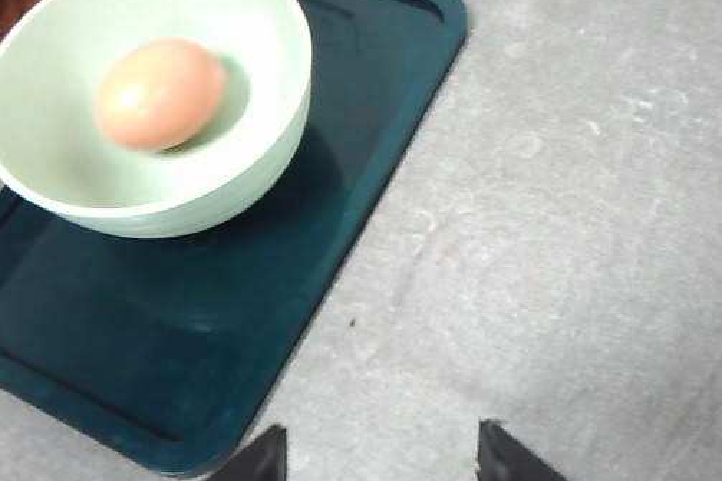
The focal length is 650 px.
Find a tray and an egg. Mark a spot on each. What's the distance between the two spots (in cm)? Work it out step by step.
Tray: pixel (152, 343), depth: about 27.4 cm
Egg: pixel (161, 92), depth: about 27.8 cm
Offset in the image plane: about 10.7 cm
Depth offset = 27.8 - 27.4 = 0.4 cm
Total distance = sqrt(offset in the image plane^2 + depth offset^2) = sqrt(10.7^2 + 0.4^2) = 10.7 cm
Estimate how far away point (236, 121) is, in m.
0.303
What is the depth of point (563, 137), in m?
0.301
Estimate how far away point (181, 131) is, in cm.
28.2
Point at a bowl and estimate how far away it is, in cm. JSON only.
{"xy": [218, 2], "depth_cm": 28.8}
